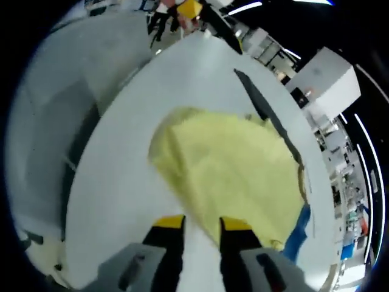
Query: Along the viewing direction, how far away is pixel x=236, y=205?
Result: 15.5 centimeters
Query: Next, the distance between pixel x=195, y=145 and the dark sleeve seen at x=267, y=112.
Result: 31.1 centimeters
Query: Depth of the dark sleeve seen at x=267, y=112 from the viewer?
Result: 35.1 centimeters
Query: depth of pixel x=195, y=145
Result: 17.2 centimeters
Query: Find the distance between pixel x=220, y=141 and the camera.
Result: 19.3 centimeters
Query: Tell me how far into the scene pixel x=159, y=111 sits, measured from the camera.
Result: 18.5 centimeters
